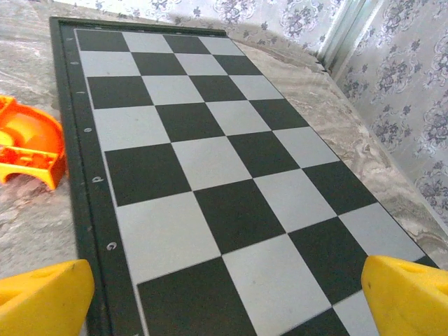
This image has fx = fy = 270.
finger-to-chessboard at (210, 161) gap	8.7cm
